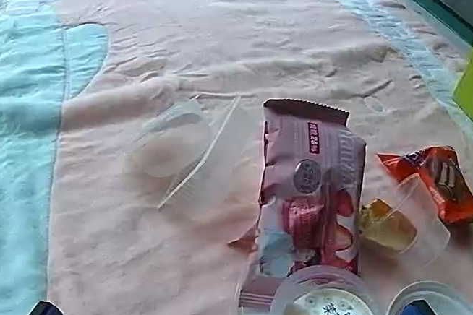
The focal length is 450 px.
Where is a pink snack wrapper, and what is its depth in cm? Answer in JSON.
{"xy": [315, 161], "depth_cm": 26.5}
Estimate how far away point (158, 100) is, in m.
0.363
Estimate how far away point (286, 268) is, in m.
0.258
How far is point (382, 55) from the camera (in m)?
0.525
